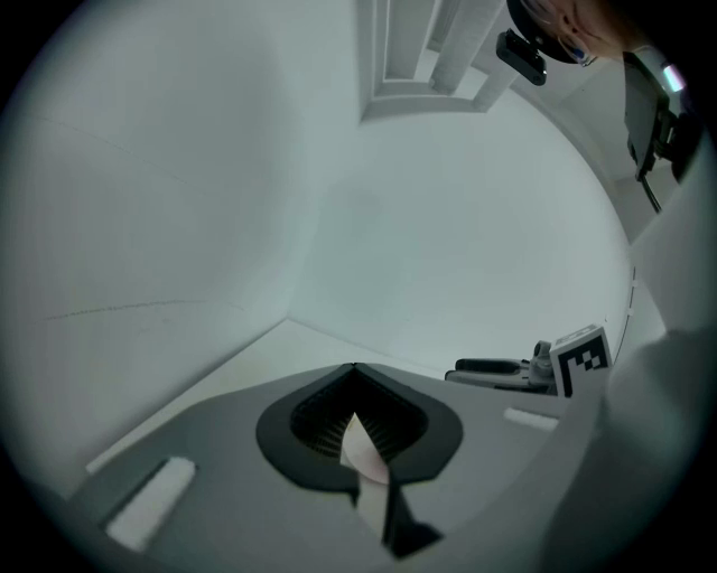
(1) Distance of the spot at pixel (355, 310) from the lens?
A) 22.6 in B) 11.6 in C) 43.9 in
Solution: A
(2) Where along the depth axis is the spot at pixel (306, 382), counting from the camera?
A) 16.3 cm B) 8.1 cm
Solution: B
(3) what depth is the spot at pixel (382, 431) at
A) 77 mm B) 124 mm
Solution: A
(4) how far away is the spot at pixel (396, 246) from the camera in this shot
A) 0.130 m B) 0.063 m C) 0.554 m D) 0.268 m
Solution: C
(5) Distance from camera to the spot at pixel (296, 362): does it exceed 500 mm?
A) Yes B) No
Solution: B
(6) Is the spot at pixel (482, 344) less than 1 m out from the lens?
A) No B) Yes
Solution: B
